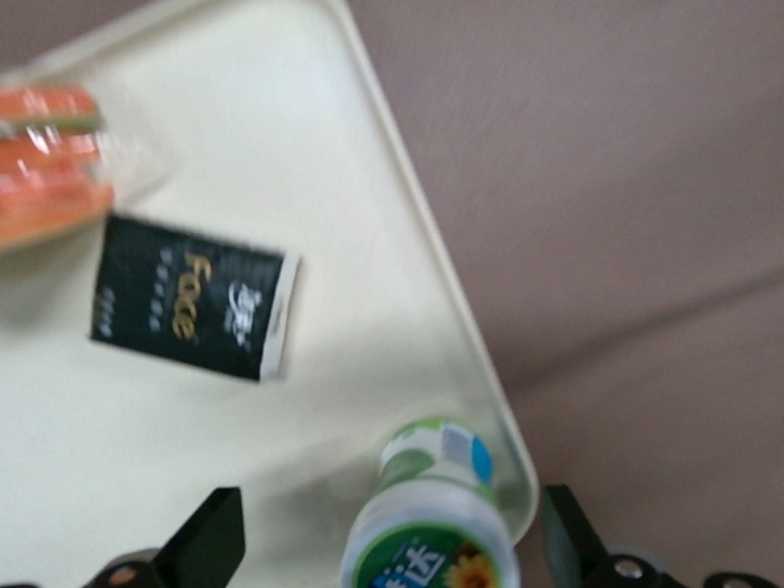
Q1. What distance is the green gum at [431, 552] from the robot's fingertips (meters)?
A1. 0.020 m

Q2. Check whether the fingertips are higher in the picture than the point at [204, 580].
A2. yes

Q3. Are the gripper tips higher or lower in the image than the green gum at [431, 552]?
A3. higher

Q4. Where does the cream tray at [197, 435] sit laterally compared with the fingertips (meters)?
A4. left by 0.098 m

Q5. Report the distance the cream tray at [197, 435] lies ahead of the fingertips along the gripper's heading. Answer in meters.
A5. 0.078 m

